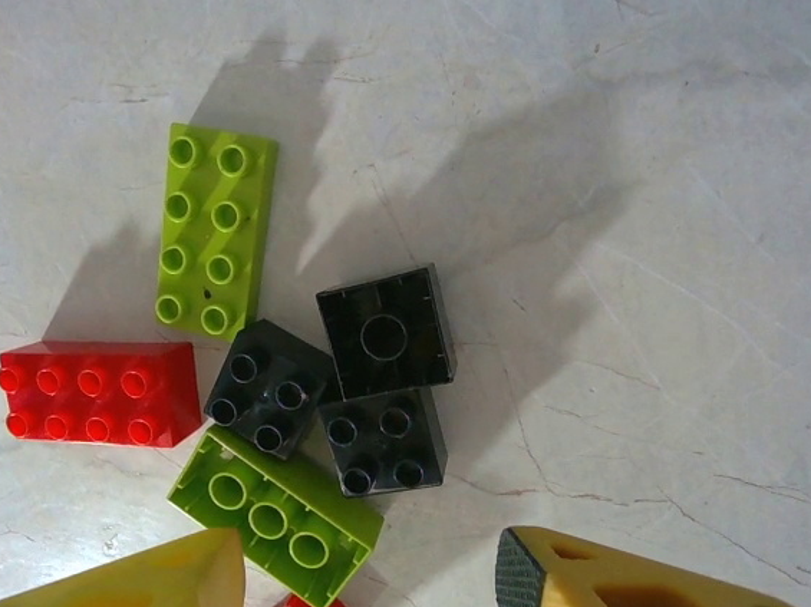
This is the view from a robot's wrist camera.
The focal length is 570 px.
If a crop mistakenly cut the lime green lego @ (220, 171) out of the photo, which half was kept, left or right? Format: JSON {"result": "right"}
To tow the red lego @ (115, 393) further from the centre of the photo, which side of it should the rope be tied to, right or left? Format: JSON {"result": "left"}
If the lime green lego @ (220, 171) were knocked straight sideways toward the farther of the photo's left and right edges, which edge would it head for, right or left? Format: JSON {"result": "right"}
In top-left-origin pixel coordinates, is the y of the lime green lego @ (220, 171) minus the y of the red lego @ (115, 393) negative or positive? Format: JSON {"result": "negative"}
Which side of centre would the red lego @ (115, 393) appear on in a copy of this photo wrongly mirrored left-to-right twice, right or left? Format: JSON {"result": "left"}
